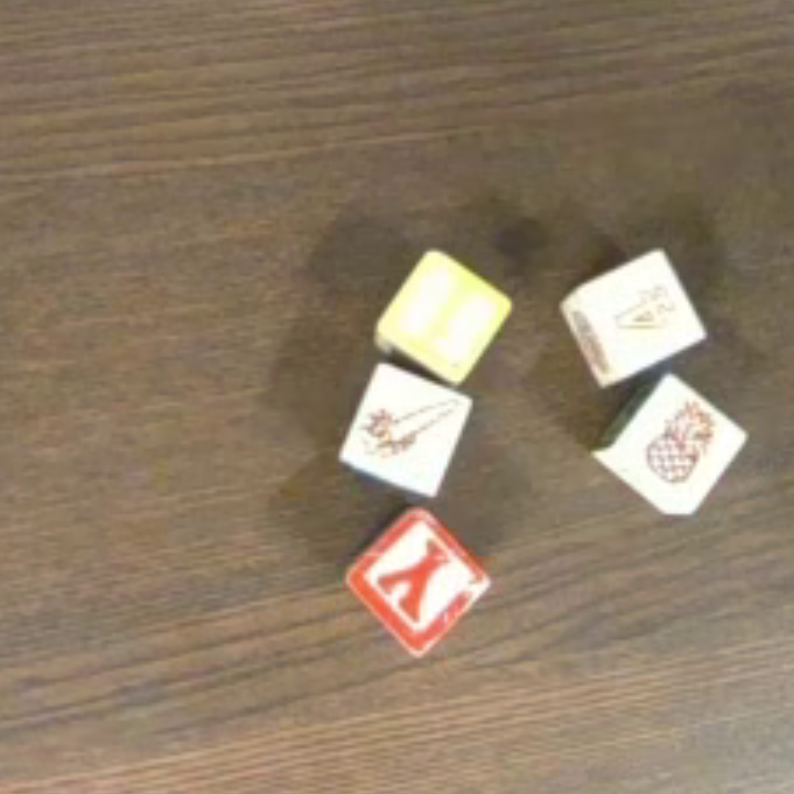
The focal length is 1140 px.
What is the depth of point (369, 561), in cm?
32.2
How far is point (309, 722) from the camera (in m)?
0.340
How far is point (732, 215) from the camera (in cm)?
38.5
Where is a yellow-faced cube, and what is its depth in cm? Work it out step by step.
Location: (442, 320)
Edge pixels: (415, 362), (473, 274)
Size in pixels = √((473 − 415)² + (362 − 274)²) = 105 px
Real size ≈ 3.1 cm
Depth = focal length × real size / size in pixels = 1140 × 3.1 / 105 = 33.7 cm
